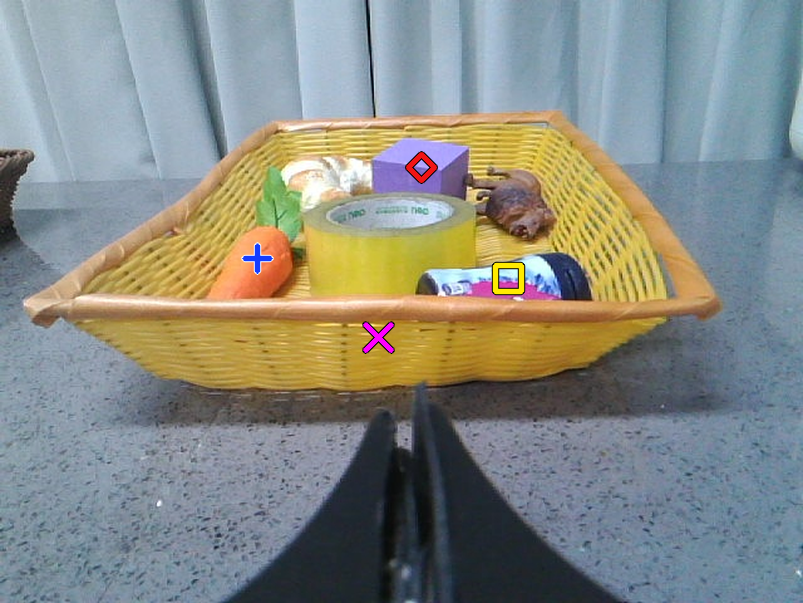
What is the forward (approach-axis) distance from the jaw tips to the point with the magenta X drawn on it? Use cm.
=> Roughly 14.1 centimetres
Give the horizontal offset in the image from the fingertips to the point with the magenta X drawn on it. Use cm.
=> Left: 1.2 centimetres
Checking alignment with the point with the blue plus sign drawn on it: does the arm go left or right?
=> Left
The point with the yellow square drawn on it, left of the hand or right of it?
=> Right
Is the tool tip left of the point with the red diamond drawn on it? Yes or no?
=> Yes
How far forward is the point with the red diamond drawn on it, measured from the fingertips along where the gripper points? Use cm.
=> Roughly 36.9 centimetres
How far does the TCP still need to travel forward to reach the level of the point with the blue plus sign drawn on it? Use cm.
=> Roughly 27.0 centimetres
